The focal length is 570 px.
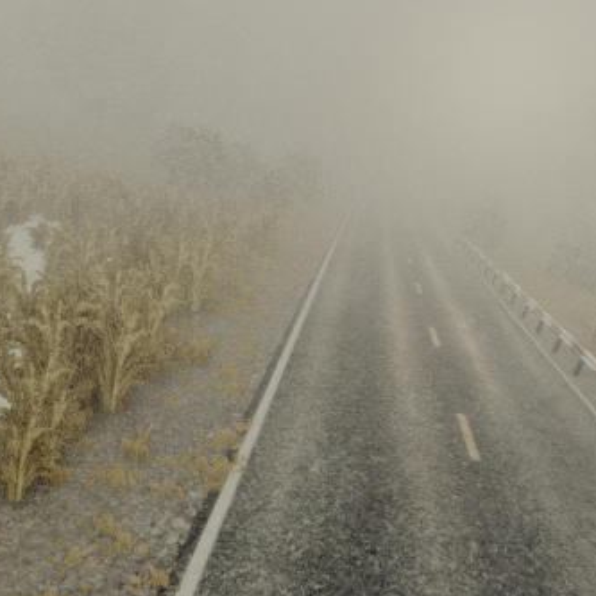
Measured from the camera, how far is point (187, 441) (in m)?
8.45

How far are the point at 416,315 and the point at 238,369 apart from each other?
7.81 metres

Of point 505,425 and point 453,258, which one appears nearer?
point 505,425

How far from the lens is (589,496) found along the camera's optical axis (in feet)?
30.0

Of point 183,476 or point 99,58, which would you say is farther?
point 99,58

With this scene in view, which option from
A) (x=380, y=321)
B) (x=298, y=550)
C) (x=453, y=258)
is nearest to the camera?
(x=298, y=550)

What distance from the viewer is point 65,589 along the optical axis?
17.8ft

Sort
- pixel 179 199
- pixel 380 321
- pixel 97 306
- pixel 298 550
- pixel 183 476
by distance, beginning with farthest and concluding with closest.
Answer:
pixel 179 199 → pixel 380 321 → pixel 97 306 → pixel 183 476 → pixel 298 550

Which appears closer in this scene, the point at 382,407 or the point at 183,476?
the point at 183,476

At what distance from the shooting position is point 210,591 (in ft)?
18.4

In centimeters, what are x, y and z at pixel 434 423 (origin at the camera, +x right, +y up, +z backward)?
(248, -231, -1038)

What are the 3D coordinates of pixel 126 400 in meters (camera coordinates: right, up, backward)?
(-2.71, -1.62, -8.90)

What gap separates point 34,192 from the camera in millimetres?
21075

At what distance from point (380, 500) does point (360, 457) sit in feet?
3.49

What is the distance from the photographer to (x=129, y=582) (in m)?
5.69

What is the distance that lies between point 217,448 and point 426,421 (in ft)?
13.6

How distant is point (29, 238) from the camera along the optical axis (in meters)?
18.8

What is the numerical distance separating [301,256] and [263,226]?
2.44 metres

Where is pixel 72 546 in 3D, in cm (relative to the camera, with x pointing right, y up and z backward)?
(-242, -267, -597)
